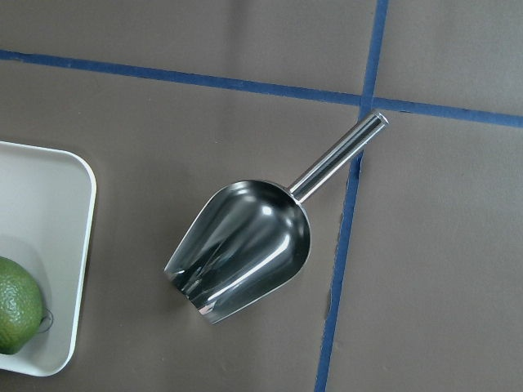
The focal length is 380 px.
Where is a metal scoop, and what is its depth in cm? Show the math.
Pixel: (246, 244)
Endpoints: (188, 297), (382, 115)
Apparent size = sqrt((382 - 188)^2 + (297 - 115)^2) = 266 px
True size: about 23.6 cm
Distance = focal length * true size / apparent size = 380 * 23.6 / 266 = 33.7 cm
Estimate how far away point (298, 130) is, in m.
0.357
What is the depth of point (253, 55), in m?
0.357
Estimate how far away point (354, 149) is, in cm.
30.2
